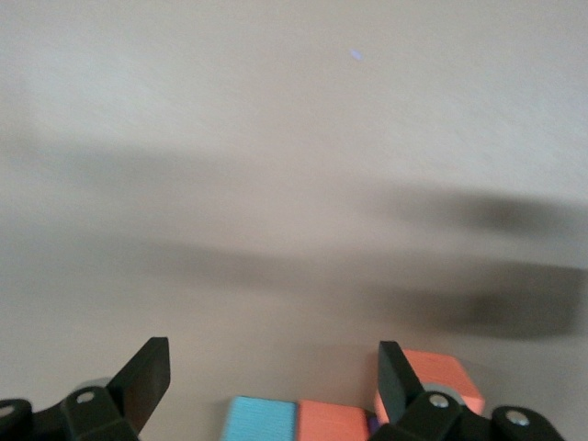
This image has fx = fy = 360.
**Question:** Right or left: which way to slide the gripper toward the orange block at 323,422? Tell me briefly.
**Answer:** Looks like right.

**Question:** how much further does the gripper need to advance to be level with the orange block at 323,422
Tell me briefly.
**Answer:** Roughly 141 millimetres ahead of the tips.

**Question:** Find how much the orange block at 323,422 is above or below the end effector axis, per the wrist camera. Tell me briefly.
**Answer:** 127 millimetres down relative to the gripper axis.

